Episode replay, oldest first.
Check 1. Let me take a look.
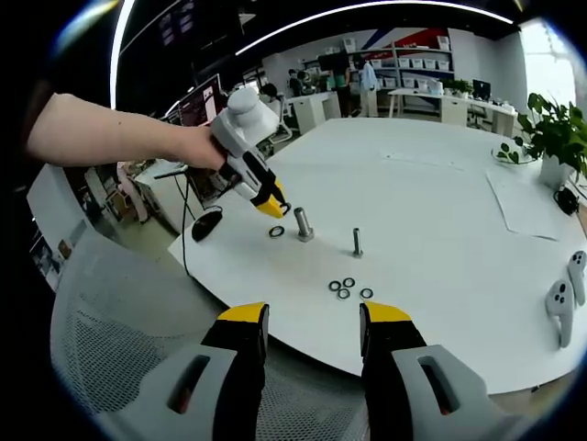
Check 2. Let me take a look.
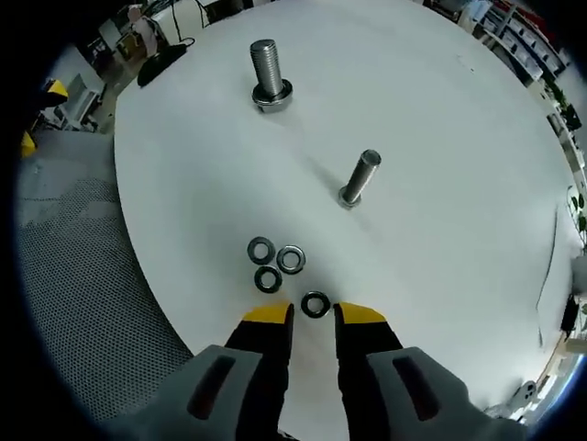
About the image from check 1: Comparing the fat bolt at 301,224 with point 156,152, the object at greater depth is the fat bolt at 301,224.
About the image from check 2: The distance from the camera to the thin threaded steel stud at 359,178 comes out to 92 millimeters.
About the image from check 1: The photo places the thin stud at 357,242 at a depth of 295 millimeters.
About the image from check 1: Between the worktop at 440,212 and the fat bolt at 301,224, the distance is 292 millimeters.
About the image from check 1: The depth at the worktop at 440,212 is 339 millimeters.
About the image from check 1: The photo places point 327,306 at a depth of 260 millimeters.
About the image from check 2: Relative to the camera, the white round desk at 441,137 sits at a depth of 144 millimeters.
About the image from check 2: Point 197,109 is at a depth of 158 millimeters.
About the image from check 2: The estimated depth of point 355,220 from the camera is 131 millimeters.
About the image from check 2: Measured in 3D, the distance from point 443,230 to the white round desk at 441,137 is 93 millimeters.
